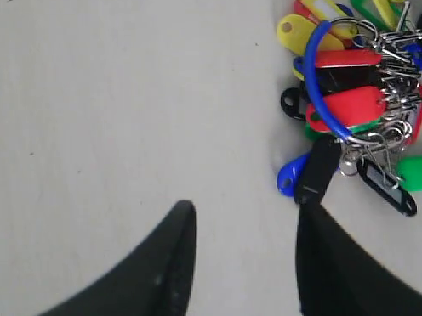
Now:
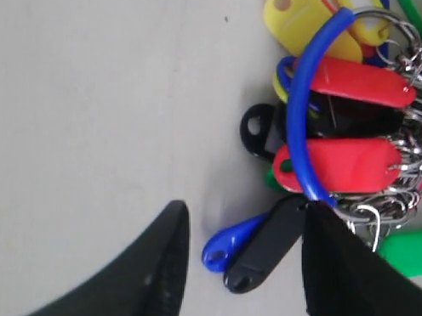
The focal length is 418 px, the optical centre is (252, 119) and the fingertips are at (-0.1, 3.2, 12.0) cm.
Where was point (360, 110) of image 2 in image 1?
[350, 74]
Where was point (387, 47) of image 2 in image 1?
[360, 39]
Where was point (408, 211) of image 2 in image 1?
[405, 136]
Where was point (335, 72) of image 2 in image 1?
[329, 56]
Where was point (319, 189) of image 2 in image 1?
[339, 126]
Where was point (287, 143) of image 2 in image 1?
[311, 101]
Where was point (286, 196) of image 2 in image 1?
[319, 138]
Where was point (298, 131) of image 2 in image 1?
[315, 91]
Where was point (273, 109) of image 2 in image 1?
[297, 89]
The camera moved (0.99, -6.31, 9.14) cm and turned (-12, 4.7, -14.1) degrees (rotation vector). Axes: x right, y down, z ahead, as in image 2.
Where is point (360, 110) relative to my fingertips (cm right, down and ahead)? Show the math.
Match in image 1: (350, 74)
Lens distortion: small
Without the rotation = (350, 74) rotated by (12, -4.7, 14.1) degrees = (337, 7)
Shift in y = 7 - 110 = -103 px
Pixels from centre = 7 - 119 = -112 px
Depth = (focal length * move down - pixels from centre * move ahead) / shift = (418 * (-6.31) - (-112) * 9.14) / (-103) = (-2637.58 - (-1023.68)) / (-103) = -1613.9 / (-103) = 15.7 cm
Right of the camera = (x - centre x) * depth / focal length = (360 - 252) * 15.7 / 418 = 4.1 cm
Down from the camera = (y - centre y) * depth / focal length = (110 - 119) * 15.7 / 418 = -0.3 cm
From the fingertips = (right, down, depth) - fingertips = (4.1, -0.3, 15.7) - (-0.1, 3.2, 12.0) = (4.2, -3.5, 3.7) cm
Between the fingers? no
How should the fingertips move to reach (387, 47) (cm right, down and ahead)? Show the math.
Match in image 1: (360, 39)
Lens distortion: small
Without the rotation = (360, 39) rotated by (12, -4.7, 14.1) degrees = (357, -27)
Shift in y = -27 - 47 = -74 px
Pixels from centre = -27 - 119 = -146 px
Depth = (focal length * move down - pixels from centre * move ahead) / shift = (418 * (-6.31) - (-146) * 9.14) / (-74) = (-2637.58 - (-1334.44)) / (-74) = -1303.14 / (-74) = 17.6 cm
Right of the camera = (x - centre x) * depth / focal length = (387 - 252) * 17.6 / 418 = 5.7 cm
Down from the camera = (y - centre y) * depth / focal length = (47 - 119) * 17.6 / 418 = -3.0 cm
From the fingertips = (right, down, depth) - fingertips = (5.7, -3.0, 17.6) - (-0.1, 3.2, 12.0) = (5.8, -6.2, 5.6) cm
Between the fingers? no
